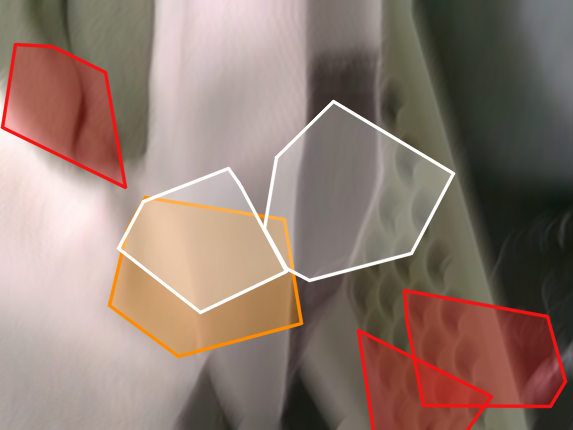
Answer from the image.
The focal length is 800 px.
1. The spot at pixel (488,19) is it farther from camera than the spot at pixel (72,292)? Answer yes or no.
yes
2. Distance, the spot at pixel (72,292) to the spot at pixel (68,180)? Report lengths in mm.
approx. 27 mm
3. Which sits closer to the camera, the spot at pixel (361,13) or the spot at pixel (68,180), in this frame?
the spot at pixel (361,13)
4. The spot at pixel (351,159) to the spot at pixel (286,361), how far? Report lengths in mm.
approx. 28 mm
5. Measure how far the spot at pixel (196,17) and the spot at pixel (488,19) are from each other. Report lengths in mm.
approx. 148 mm
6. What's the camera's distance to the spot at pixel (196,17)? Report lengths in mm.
approx. 85 mm
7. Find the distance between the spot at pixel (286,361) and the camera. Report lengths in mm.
approx. 107 mm
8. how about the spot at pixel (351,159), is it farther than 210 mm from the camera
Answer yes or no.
no
